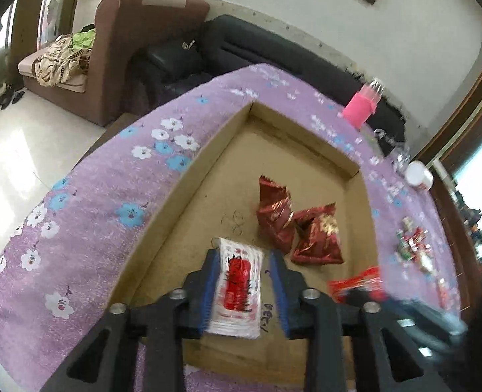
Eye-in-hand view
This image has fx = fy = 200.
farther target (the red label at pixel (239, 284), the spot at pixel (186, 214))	The spot at pixel (186, 214)
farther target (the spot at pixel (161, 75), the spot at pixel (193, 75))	The spot at pixel (193, 75)
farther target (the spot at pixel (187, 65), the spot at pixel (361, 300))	The spot at pixel (187, 65)
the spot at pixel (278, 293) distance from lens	8.5 cm
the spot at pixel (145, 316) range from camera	6.8 cm
